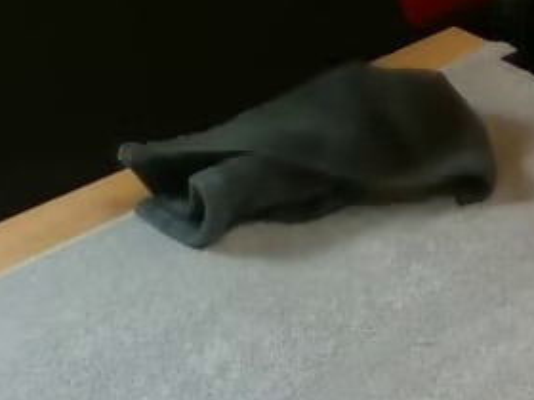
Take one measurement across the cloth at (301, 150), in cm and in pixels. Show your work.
True span ≈ 22.8 cm
Opposite edges: (139, 178), (479, 121)
Apparent span = sqrt((479 - 139)^2 + (178 - 121)^2) = 345 px
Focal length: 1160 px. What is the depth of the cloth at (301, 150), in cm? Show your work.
Distance from the camera = focal length * true span / apparent span = 1160 * 22.8 / 345 = 76.7 cm
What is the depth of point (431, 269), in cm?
69.0
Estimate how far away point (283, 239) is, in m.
0.718
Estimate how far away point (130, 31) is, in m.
0.861
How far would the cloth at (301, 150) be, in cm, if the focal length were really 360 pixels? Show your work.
Distance from the camera = focal length * true span / apparent span = 360 * 22.8 / 345 = 23.8 cm
